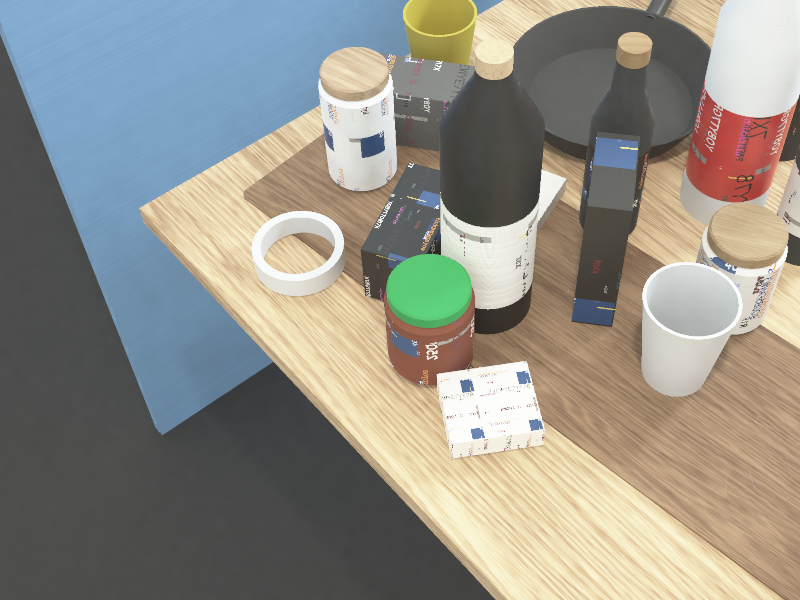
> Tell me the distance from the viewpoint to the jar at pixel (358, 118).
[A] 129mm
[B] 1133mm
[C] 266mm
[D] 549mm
B
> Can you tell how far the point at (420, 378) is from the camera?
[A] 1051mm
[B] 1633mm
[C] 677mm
A
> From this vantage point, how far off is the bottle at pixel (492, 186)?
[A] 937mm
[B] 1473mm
A
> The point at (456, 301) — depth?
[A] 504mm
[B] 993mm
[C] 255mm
B
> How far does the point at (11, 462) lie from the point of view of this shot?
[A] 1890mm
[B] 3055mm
A
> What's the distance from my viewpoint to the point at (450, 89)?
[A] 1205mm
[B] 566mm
A
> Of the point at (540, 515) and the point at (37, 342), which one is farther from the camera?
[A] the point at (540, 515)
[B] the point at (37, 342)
B
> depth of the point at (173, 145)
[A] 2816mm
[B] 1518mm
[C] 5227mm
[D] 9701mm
B
